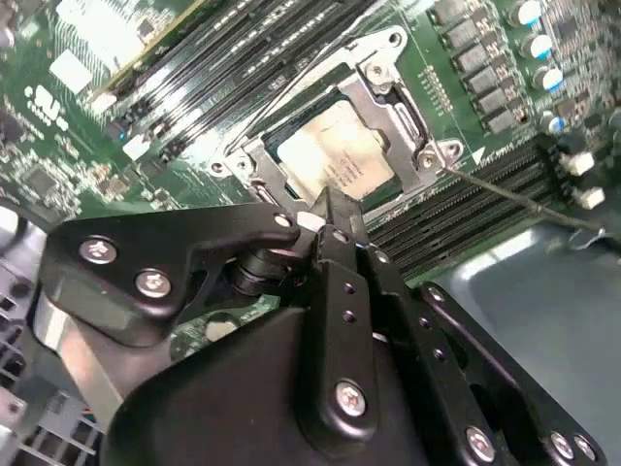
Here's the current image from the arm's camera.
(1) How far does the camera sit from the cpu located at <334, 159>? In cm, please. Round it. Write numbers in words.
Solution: Seventeen centimetres
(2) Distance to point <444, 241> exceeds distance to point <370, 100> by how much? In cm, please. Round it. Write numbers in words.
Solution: Five centimetres
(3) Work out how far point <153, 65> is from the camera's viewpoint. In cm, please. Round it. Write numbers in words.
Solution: Fifteen centimetres
